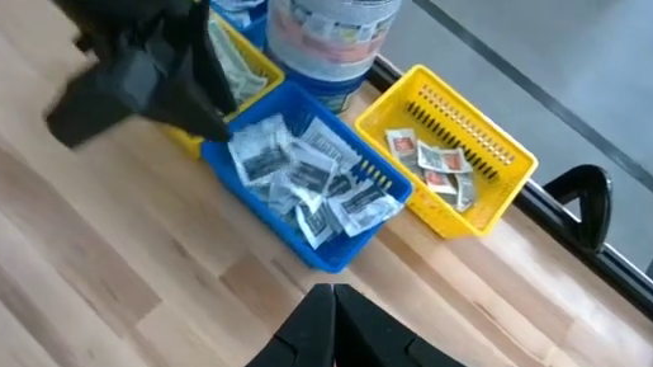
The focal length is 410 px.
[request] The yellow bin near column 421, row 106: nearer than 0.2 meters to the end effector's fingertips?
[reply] No
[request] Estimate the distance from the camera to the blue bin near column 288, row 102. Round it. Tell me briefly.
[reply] Estimated at 0.39 meters.
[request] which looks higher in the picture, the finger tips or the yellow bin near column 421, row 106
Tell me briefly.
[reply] The yellow bin near column 421, row 106 is higher in the picture.
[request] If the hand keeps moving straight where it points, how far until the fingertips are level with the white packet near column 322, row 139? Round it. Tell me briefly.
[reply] 0.29 meters more.
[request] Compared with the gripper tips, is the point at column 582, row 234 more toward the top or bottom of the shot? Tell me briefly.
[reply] The point at column 582, row 234 is closer to the top edge than the gripper tips.
